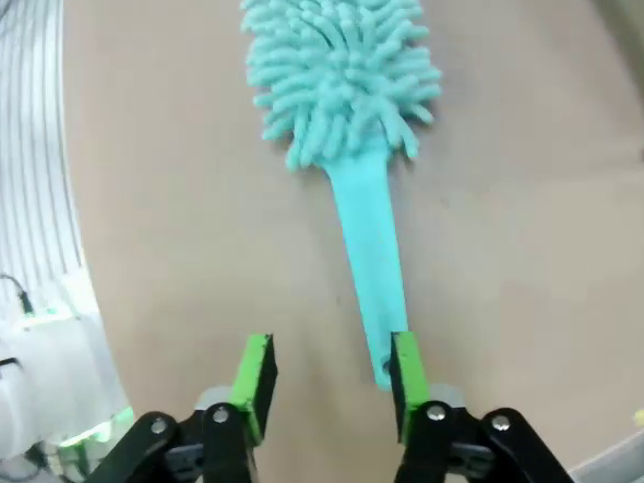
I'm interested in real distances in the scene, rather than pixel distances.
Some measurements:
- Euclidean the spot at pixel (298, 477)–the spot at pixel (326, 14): 12 inches
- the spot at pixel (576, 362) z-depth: 9 inches
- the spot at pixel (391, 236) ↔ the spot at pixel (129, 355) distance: 8 inches
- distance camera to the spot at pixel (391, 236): 9 inches
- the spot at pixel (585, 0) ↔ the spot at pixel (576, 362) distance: 11 inches
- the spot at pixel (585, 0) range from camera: 9 inches
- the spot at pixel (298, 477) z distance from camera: 10 inches
